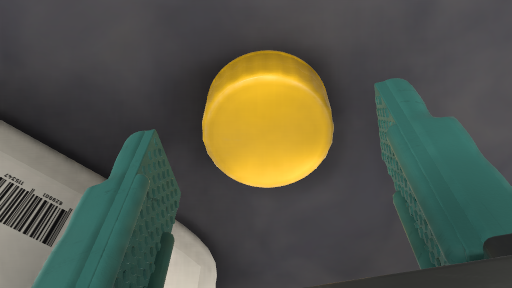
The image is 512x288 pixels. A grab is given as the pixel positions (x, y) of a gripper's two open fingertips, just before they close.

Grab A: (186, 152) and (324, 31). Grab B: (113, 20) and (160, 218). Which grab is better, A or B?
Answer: A

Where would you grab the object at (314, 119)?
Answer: [[178, 116], [357, 110]]

